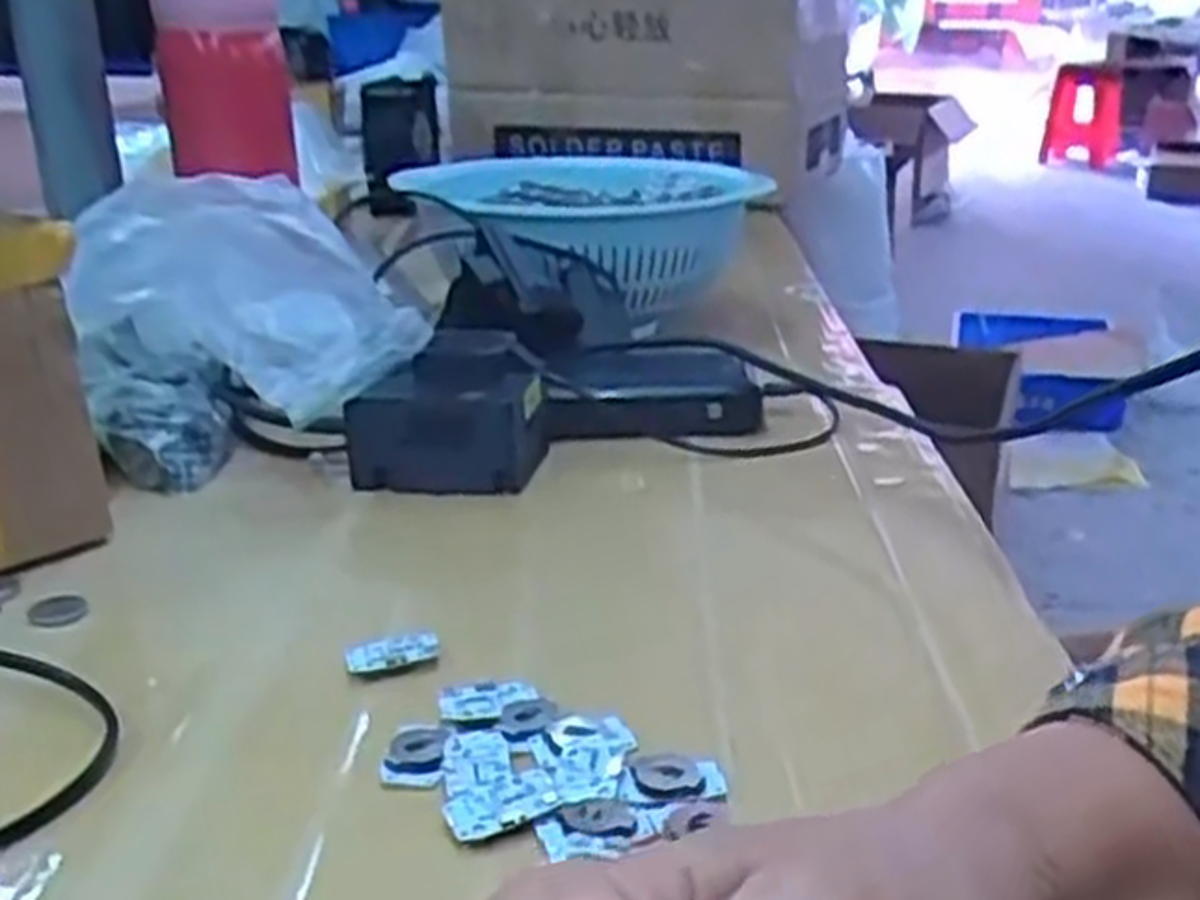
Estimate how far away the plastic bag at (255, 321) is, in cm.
59.4
